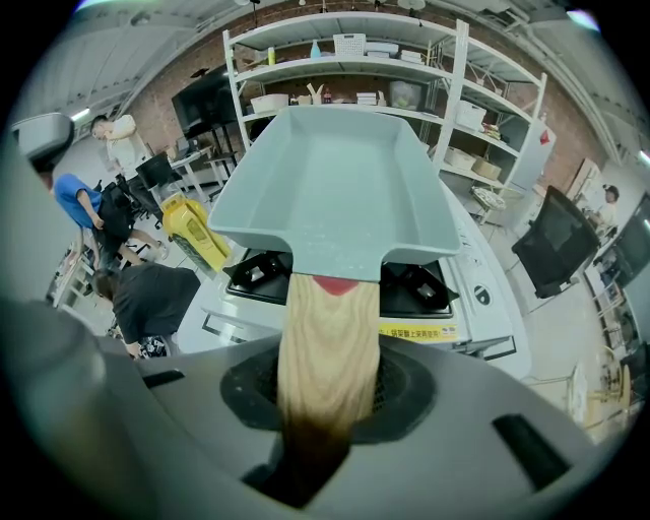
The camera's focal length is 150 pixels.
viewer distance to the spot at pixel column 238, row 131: 1.74 m
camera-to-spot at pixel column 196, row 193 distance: 2.41 m
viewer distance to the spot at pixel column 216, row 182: 2.43 m
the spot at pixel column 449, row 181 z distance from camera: 1.70 m
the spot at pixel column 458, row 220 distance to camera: 0.34 m
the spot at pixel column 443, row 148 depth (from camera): 1.05 m
